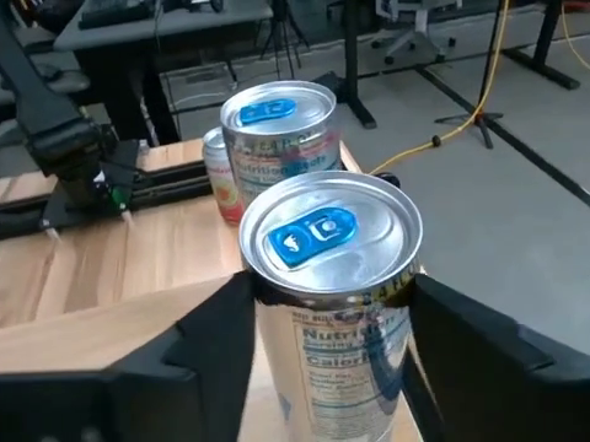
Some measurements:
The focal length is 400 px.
> Say the depth of the spot at pixel x=450, y=176.
(A) 2006 mm
(B) 3683 mm
(A) 2006 mm
> How far back from the spot at pixel x=285, y=133 is the spot at pixel x=68, y=189 along the optical axis?
(A) 1469 mm
(B) 219 mm
(C) 412 mm
(D) 778 mm
(C) 412 mm
> How far is the spot at pixel x=371, y=399 from where the picture was taken?
(A) 120 mm
(B) 24 mm
(C) 42 mm
(D) 71 mm
(A) 120 mm
> please estimate depth for the spot at pixel x=117, y=238
(A) 563 mm
(B) 377 mm
(A) 563 mm
